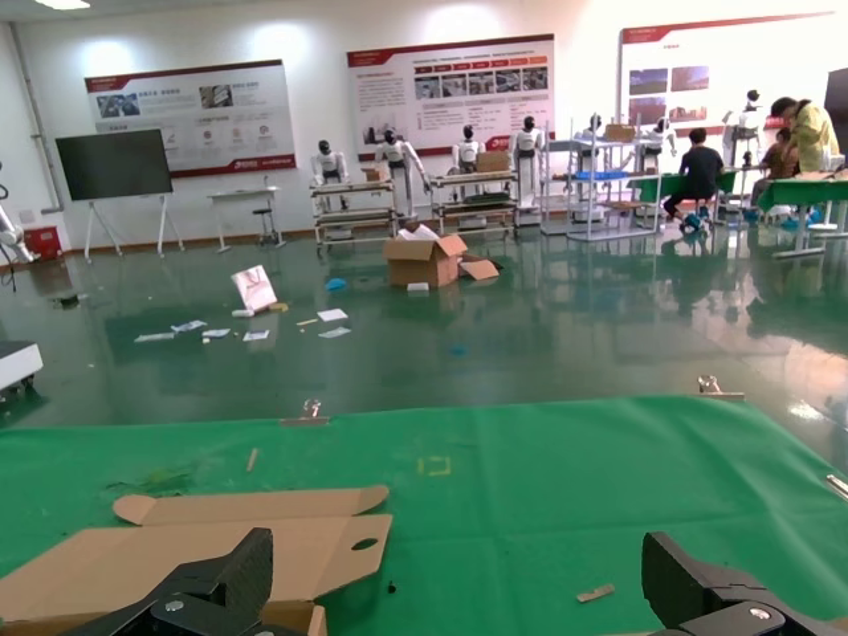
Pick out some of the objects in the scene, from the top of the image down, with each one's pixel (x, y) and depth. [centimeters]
1. wall poster board: [692, 74]; 635.4 cm
2. wall poster board: [427, 93]; 674.0 cm
3. wall poster board: [235, 118]; 663.8 cm
4. white humanoid robot: [745, 126]; 619.7 cm
5. white humanoid robot: [526, 146]; 670.5 cm
6. white humanoid robot: [399, 155]; 691.9 cm
7. black display screen: [131, 163]; 663.1 cm
8. white humanoid robot: [329, 167]; 692.2 cm
9. white desk: [266, 194]; 694.9 cm
10. metal rack: [460, 210]; 661.1 cm
11. metal rack: [608, 220]; 667.1 cm
12. metal rack: [330, 225]; 678.5 cm
13. red box: [45, 243]; 667.4 cm
14. white paper bag: [256, 292]; 397.5 cm
15. open cardboard box: [322, 542]; 49.0 cm

